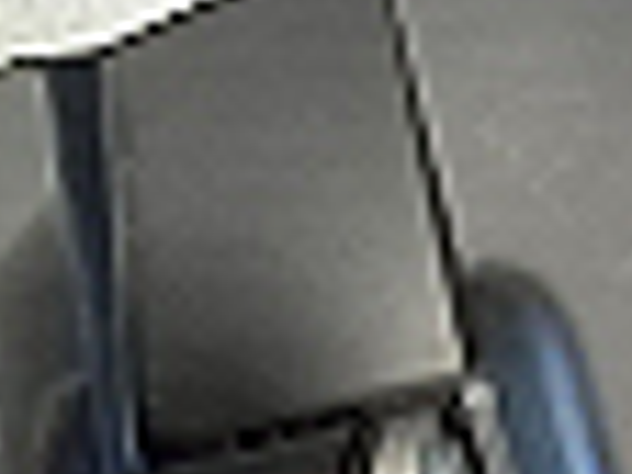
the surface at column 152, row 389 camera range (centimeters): 51.2
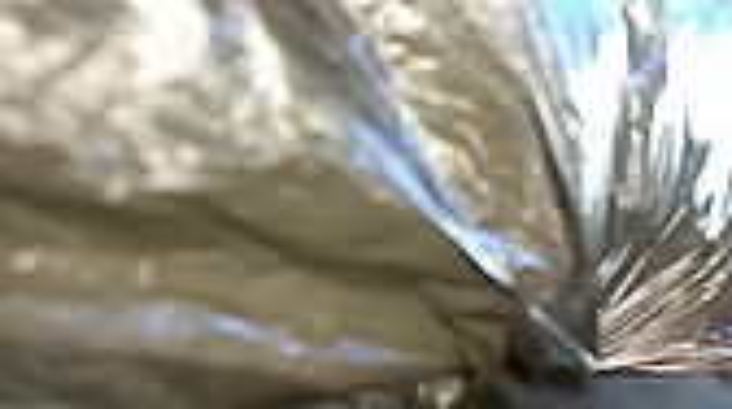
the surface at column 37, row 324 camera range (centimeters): 10.3
